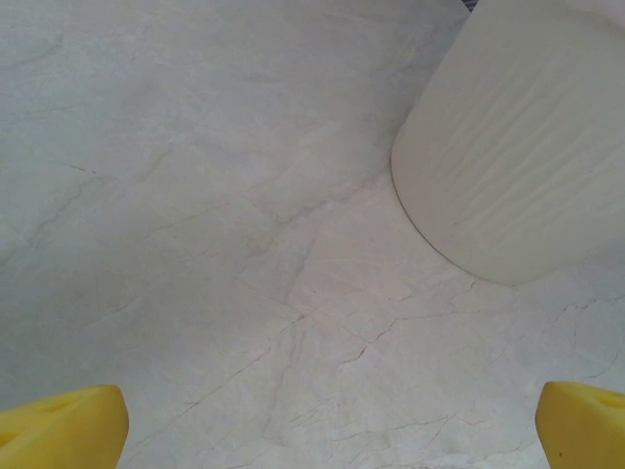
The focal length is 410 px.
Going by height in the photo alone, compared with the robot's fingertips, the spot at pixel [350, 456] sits lower.
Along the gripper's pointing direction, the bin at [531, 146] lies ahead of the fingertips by 207 millimetres.
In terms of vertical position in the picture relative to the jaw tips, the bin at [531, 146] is further up.
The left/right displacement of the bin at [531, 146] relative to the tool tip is 137 millimetres right.
